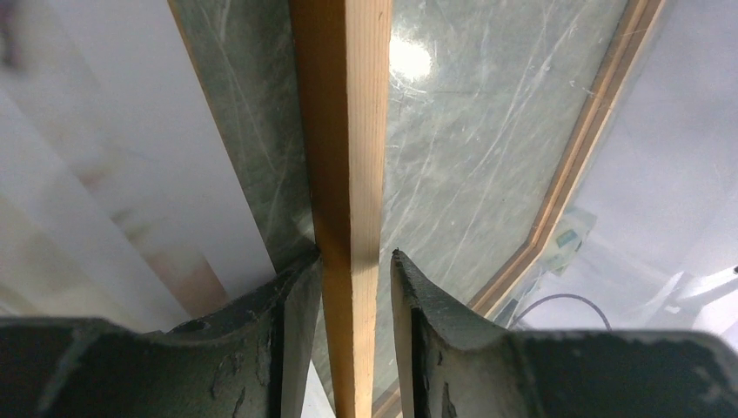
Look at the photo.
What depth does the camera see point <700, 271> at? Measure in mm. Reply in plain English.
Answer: 603 millimeters.
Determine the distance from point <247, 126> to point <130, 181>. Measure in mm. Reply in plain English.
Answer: It comes to 31 millimeters.
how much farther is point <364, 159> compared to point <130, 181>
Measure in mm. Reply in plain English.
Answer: 26 millimeters.
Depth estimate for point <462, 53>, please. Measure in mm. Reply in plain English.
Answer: Maybe 157 millimeters.
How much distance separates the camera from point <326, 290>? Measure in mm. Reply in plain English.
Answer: I'd estimate 160 millimeters.
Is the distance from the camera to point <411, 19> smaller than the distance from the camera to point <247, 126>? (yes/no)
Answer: No.
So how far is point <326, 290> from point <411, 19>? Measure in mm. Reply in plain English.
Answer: About 108 millimeters apart.
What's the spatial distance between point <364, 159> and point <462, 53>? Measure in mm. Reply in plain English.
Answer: It comes to 81 millimeters.
